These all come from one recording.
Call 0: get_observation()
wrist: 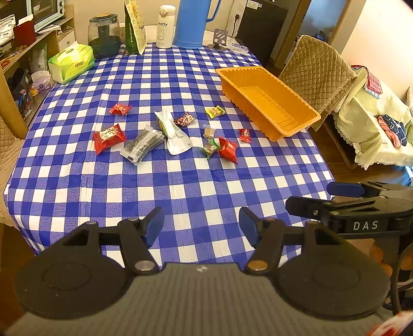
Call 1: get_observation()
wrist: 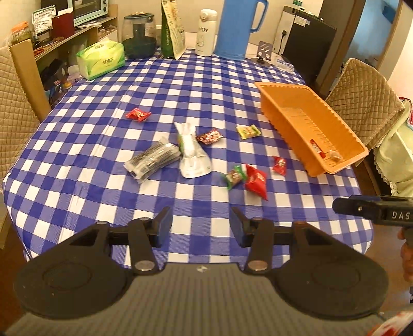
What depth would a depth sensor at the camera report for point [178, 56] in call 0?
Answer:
around 64.3cm
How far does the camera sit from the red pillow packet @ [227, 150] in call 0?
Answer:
around 37.7cm
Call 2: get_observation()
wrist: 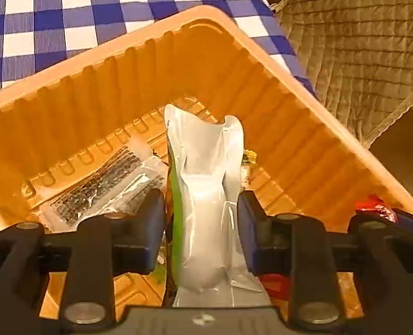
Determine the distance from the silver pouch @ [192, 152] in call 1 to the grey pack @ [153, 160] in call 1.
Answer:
around 6.5cm
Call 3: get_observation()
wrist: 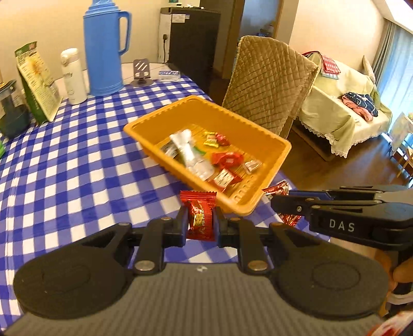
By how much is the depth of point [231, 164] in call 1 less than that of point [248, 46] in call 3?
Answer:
48.8cm
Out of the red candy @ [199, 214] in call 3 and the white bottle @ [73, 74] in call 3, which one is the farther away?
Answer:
the white bottle
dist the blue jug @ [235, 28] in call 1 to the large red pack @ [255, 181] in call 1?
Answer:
around 60.2cm
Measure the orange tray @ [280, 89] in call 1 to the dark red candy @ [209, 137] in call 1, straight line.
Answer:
around 26.2cm
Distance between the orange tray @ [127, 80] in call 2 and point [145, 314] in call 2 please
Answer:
around 22.4cm
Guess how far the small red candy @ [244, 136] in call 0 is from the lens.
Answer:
around 43.3cm
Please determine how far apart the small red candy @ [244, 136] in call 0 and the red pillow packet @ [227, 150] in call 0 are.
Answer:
around 8.2cm
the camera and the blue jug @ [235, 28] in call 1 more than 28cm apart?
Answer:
yes
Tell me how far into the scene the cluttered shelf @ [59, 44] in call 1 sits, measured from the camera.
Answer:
around 62.9cm
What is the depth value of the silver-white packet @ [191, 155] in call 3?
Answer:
around 35.8cm
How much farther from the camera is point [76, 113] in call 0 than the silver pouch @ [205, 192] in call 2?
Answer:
24.5cm
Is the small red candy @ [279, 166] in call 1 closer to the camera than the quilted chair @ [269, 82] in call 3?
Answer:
yes
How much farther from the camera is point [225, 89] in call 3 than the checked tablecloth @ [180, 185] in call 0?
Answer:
223.3cm
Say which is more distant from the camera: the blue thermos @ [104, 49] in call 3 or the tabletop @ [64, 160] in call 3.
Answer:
the blue thermos
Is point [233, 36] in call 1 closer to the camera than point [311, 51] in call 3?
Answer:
yes
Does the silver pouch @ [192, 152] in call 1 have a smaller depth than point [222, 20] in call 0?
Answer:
yes
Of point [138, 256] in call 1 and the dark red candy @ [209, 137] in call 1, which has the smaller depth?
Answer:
point [138, 256] in call 1
